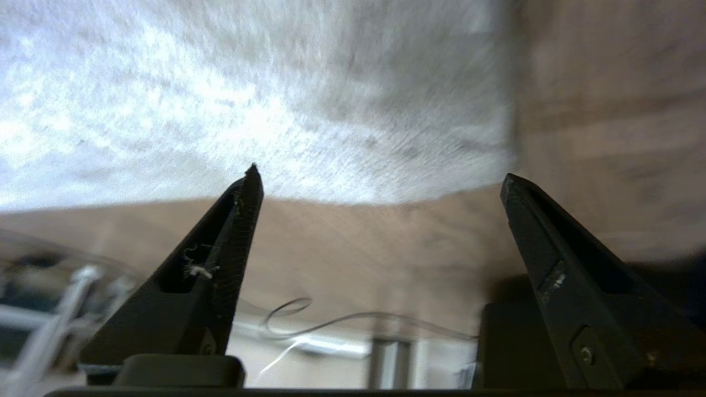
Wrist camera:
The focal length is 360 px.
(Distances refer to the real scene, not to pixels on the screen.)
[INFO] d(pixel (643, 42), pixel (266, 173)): 10.3 in
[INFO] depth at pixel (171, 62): 8.0 in
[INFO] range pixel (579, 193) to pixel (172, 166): 14.0 in
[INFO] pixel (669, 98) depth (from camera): 7.7 in
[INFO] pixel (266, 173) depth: 12.2 in
